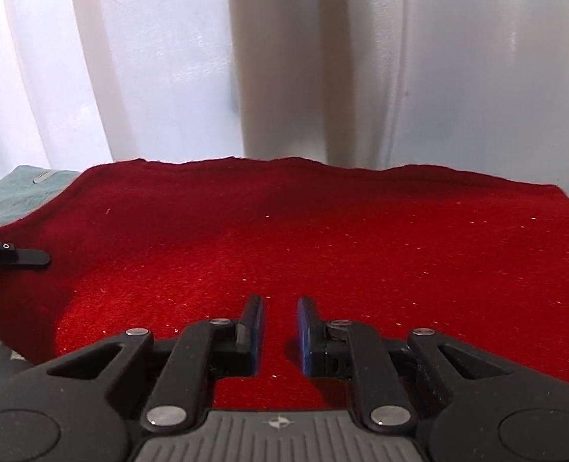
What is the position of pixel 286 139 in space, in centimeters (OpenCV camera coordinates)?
(0.2, -9.7, 38.9)

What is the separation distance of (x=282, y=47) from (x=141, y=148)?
0.23m

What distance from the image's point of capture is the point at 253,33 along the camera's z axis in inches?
12.62

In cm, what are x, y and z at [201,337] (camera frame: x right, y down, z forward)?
(-2.0, 2.6, 8.7)

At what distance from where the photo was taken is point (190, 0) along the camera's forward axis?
0.33 m

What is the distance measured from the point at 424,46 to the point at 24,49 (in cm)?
55.7

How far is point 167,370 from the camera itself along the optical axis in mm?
71

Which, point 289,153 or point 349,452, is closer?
point 349,452

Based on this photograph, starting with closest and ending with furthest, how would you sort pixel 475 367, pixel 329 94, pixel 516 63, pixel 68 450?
1. pixel 68 450
2. pixel 475 367
3. pixel 516 63
4. pixel 329 94

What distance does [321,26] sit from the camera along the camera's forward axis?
12.40 inches

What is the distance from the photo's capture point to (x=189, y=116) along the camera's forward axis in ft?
1.38

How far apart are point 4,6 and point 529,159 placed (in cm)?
74.9

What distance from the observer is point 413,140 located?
0.35 m

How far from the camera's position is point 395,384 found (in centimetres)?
6.6

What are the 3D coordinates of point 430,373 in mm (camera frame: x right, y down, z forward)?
(30, 30, 71)

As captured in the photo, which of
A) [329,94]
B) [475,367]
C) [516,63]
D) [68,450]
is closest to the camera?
[68,450]

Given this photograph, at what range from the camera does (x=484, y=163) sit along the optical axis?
33.9 cm

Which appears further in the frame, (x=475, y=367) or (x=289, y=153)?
(x=289, y=153)

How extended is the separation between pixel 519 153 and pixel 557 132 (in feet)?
0.16

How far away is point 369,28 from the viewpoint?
0.30 m

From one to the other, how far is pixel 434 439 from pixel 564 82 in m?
0.36

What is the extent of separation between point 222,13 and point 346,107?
0.16 m
